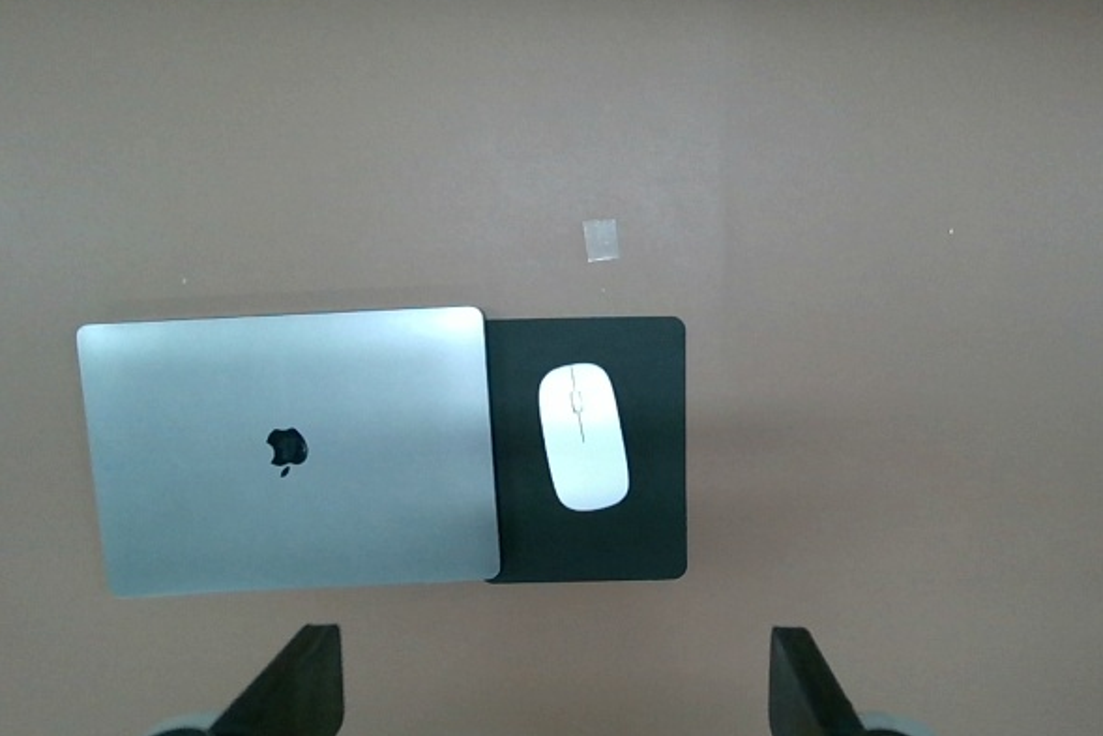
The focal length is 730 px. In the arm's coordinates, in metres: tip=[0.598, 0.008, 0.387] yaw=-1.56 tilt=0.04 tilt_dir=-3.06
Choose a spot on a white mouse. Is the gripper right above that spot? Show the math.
White mouse: at (579, 409)
Going straight down, the gripper lands at: (588, 385)
Gap right in the image: about -0.006 m
Gap up in the image: about -0.016 m
Image right, in the arm's axes = (cos(yaw), sin(yaw)) = (cos(-1.56), sin(-1.56)) = (0.011, -1.000)
Image up, in the arm's axes = (-sin(yaw), cos(yaw)) = (1.000, 0.011)
Move = gap right * image right + gap up * image up = -0.006 * (0.011, -1.000) + (-0.016) * (1.000, 0.011) = (-0.016, 0.006) m
Target = tip + move = (0.598, 0.008) + (-0.016, 0.006) = (0.582, 0.014) m
Length of the move = sqrt((-0.016)^2 + 0.006^2) = 0.017 m
Lined up (within 0.02 m)? 0.017 < 0.02, so yes
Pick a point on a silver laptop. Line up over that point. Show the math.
Silver laptop: at (287, 450)
Going straight down, the gripper lands at: (588, 385)
Gap right in the image: about -0.226 m
Gap up in the image: about -0.044 m
Image right, in the arm's axes = (cos(yaw), sin(yaw)) = (cos(-1.56), sin(-1.56)) = (0.011, -1.000)
Image up, in the arm's axes = (-sin(yaw), cos(yaw)) = (1.000, 0.011)
Move = gap right * image right + gap up * image up = -0.226 * (0.011, -1.000) + (-0.044) * (1.000, 0.011) = (-0.046, 0.226) m
Target = tip + move = (0.598, 0.008) + (-0.046, 0.226) = (0.552, 0.234) m
Length of the move = sqrt((-0.046)^2 + 0.226^2) = 0.231 m
Lined up before the move (within 0.02 m)? 0.231 >= 0.02, so no
